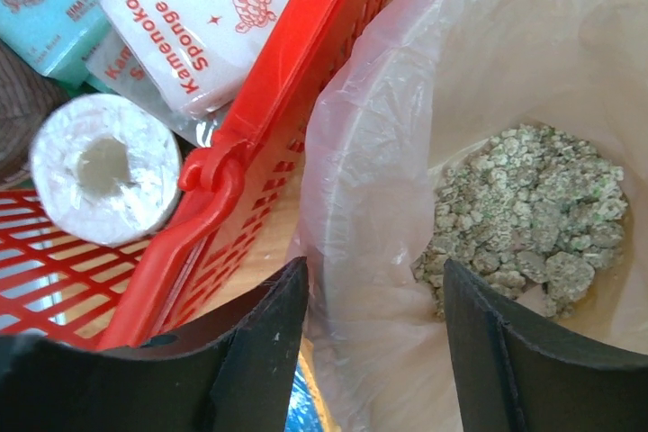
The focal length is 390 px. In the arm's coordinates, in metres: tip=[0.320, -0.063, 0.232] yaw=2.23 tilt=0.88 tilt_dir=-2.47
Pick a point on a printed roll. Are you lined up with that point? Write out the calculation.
Printed roll: at (105, 157)
Where the gripper would land if lowered straight down: (375, 265)
Gap right in the picture ≈ -0.179 m
Gap up in the picture ≈ 0.054 m
Picture right, in the arm's axes = (cos(yaw), sin(yaw)) = (cos(2.23), sin(2.23)) = (-0.612, 0.790)
Picture up, in the arm's axes = (-sin(yaw), cos(yaw)) = (-0.790, -0.612)
Move = gap right × picture right + gap up × picture up = -0.179 × (-0.612, 0.790) + 0.054 × (-0.790, -0.612) = (0.067, -0.174) m
Goal = tip + move = (0.320, -0.063) + (0.067, -0.174) = (0.387, -0.237) m
Distance to move = √(0.067² + (-0.174)²) = 0.186 m
Lined up (within 0.02 m)? 0.186 ≥ 0.02, so no
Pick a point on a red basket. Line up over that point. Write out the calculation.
Red basket: at (78, 292)
Where the gripper would land if lowered straight down: (375, 265)
Gap right in the picture ≈ -0.190 m
Gap up in the picture ≈ -0.033 m
Picture right, in the arm's axes = (cos(yaw), sin(yaw)) = (cos(2.23), sin(2.23)) = (-0.612, 0.790)
Picture up, in the arm's axes = (-sin(yaw), cos(yaw)) = (-0.790, -0.612)
Move = gap right × picture right + gap up × picture up = -0.190 × (-0.612, 0.790) + (-0.033) × (-0.790, -0.612) = (0.142, -0.130) m
Goal = tip + move = (0.320, -0.063) + (0.142, -0.130) = (0.462, -0.193) m
Distance to move = √(0.142² + (-0.130)²) = 0.193 m
Already lined up (within 0.02 m)? 0.193 ≥ 0.02, so no
